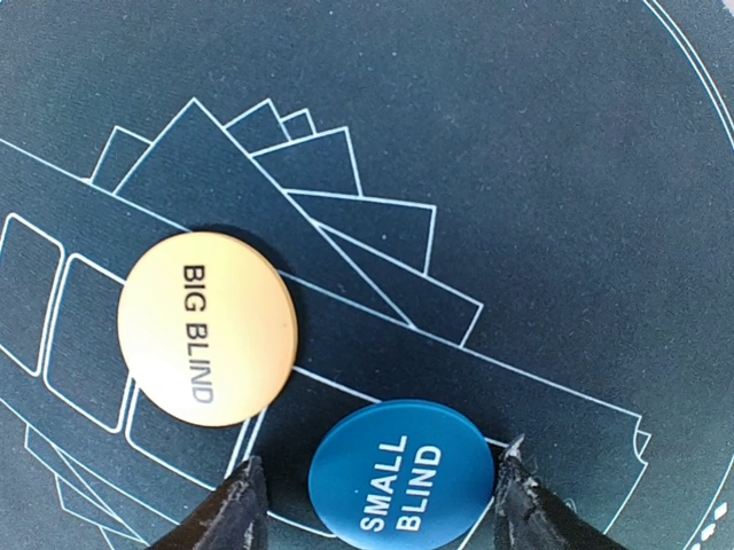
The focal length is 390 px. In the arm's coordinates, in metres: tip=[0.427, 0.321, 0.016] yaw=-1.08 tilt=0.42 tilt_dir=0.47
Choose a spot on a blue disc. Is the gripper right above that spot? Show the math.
Blue disc: at (401, 478)
Going straight down, the gripper lands at: (378, 480)
Gap right in the picture: about 0.006 m
Gap up in the picture: about 0.003 m
Picture right, in the arm's axes = (cos(yaw), sin(yaw)) = (cos(-1.08), sin(-1.08)) = (0.471, -0.882)
Picture up, in the arm's axes = (-sin(yaw), cos(yaw)) = (0.882, 0.471)
Move = gap right * picture right + gap up * picture up = 0.006 * (0.471, -0.882) + 0.003 * (0.882, 0.471) = (0.005, -0.004) m
Target = tip + move = (0.427, 0.321) + (0.005, -0.004) = (0.432, 0.317) m
Distance to move = sqrt(0.005^2 + (-0.004)^2) = 0.006 m
Lined up (within 0.02 m)? 0.006 < 0.02, so yes
